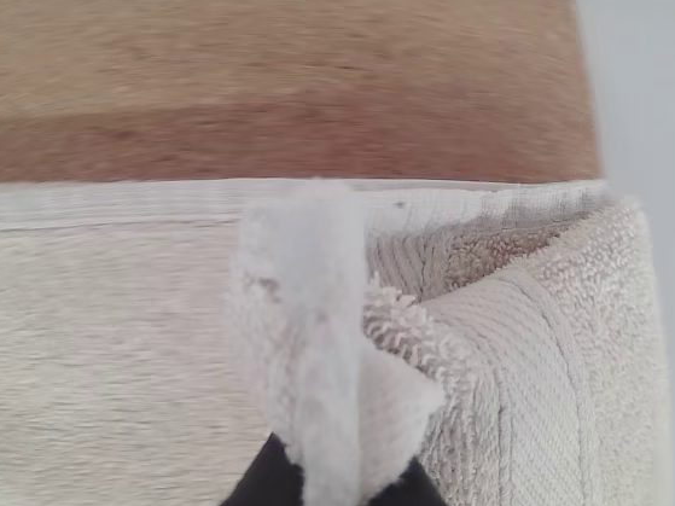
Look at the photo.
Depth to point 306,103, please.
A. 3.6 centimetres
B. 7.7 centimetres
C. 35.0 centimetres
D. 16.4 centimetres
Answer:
D.
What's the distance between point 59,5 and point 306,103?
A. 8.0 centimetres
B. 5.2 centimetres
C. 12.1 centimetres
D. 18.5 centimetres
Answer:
A.
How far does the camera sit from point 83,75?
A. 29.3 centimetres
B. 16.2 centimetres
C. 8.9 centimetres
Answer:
B.
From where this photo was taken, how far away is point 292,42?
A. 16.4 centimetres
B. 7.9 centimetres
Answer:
A.
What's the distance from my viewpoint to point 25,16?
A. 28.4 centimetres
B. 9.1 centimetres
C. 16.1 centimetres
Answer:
C.
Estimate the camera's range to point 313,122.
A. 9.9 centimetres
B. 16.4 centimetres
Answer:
B.
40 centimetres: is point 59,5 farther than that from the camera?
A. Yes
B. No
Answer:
B.
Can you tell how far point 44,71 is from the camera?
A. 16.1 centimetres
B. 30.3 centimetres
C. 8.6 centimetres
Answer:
A.
